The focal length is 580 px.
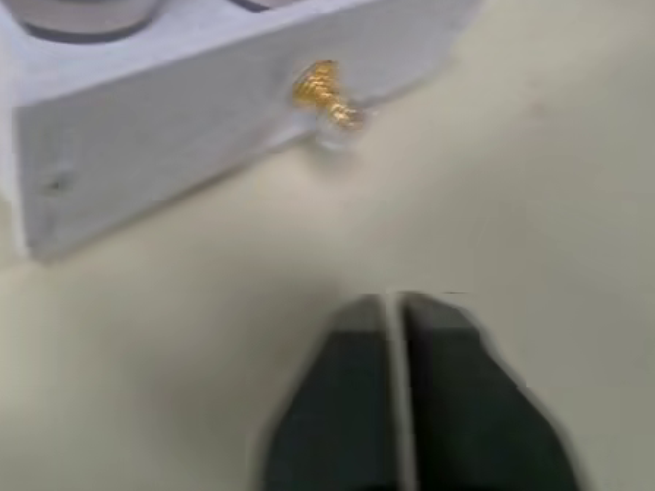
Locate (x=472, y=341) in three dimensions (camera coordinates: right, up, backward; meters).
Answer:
(0.019, -0.013, -0.076)

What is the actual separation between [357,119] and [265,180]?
0.030m

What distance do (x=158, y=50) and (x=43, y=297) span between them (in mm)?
55

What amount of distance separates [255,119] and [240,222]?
2.5 cm

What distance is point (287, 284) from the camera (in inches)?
5.36

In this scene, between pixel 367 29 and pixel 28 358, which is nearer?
pixel 28 358

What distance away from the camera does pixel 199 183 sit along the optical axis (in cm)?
14.0

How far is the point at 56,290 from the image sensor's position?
4.60 inches

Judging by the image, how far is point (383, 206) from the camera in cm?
16.3

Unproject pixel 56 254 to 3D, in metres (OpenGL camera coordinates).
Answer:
(-0.056, -0.002, -0.121)

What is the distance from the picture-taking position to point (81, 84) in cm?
8.9

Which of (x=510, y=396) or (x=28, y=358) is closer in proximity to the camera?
(x=510, y=396)

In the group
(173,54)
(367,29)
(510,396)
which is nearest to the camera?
(510,396)

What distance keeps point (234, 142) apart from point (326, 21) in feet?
0.112

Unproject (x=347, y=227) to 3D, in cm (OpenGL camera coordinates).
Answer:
(0.5, 0.5, -15.4)

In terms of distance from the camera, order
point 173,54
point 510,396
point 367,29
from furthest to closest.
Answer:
1. point 367,29
2. point 173,54
3. point 510,396

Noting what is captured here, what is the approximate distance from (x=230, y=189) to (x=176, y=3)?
2.14 inches

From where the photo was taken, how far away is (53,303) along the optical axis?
11.5 cm

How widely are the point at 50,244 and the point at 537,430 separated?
0.096 metres

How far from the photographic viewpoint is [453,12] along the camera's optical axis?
162 millimetres

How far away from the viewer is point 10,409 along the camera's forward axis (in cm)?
10.3

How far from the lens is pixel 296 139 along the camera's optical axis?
15.9cm

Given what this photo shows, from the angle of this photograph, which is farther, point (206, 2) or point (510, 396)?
point (206, 2)
